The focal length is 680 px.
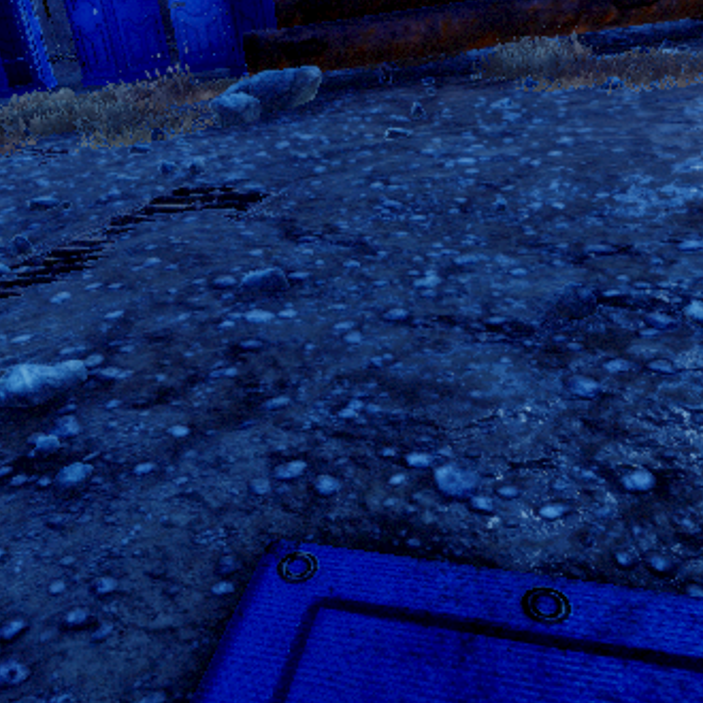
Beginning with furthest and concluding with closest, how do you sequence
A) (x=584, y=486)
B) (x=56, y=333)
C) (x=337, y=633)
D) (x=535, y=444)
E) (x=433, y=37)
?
(x=433, y=37)
(x=56, y=333)
(x=535, y=444)
(x=584, y=486)
(x=337, y=633)

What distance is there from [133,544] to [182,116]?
580cm

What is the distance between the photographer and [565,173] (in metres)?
3.23

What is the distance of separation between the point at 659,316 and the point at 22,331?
80.4 inches

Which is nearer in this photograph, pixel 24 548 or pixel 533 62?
pixel 24 548

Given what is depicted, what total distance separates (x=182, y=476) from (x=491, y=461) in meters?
0.67

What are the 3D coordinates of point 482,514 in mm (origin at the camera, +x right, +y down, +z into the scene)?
(243, 297, 1346)

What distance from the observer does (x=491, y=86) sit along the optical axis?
5.66 m

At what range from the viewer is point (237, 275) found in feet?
8.39

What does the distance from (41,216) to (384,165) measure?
2.08 m

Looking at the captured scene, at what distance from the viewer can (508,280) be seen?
2.27m

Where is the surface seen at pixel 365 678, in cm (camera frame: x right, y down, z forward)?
(2, 47, 105)

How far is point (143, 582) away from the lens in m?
1.29

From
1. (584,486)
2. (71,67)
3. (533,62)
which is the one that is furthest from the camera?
(71,67)

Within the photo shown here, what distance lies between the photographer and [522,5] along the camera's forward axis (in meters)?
6.57

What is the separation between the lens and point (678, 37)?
678 centimetres

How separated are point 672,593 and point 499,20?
21.9ft

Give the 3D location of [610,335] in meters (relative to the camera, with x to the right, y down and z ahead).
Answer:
(0.68, -0.05, 1.86)

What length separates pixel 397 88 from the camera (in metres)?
6.21

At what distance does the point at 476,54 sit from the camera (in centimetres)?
775

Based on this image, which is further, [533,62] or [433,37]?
[433,37]

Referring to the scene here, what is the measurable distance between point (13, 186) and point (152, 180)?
50.9 inches

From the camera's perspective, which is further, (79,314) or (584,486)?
(79,314)
